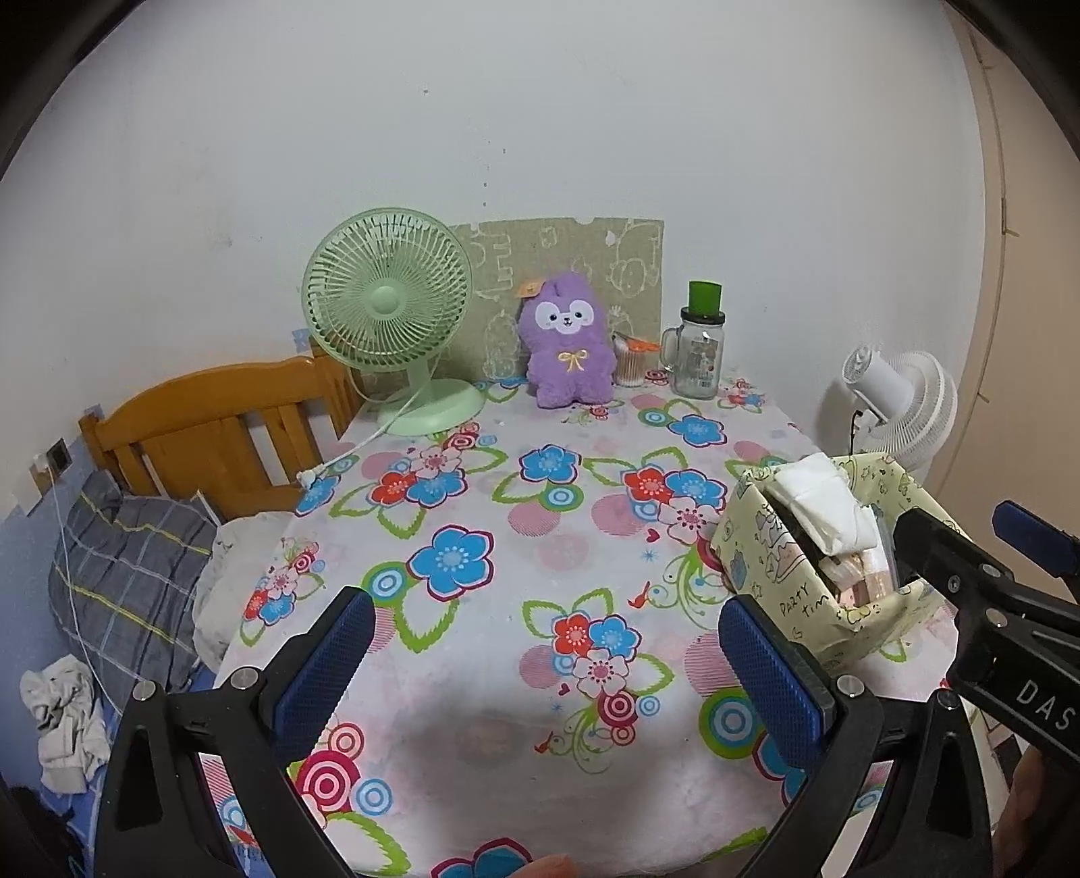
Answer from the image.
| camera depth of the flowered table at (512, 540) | 0.40 meters |
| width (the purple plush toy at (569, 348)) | 0.13 meters |
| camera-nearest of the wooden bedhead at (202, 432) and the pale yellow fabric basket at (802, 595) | The pale yellow fabric basket |
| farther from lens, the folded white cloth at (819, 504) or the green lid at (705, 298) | The green lid |
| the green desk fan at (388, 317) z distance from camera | 0.44 meters |
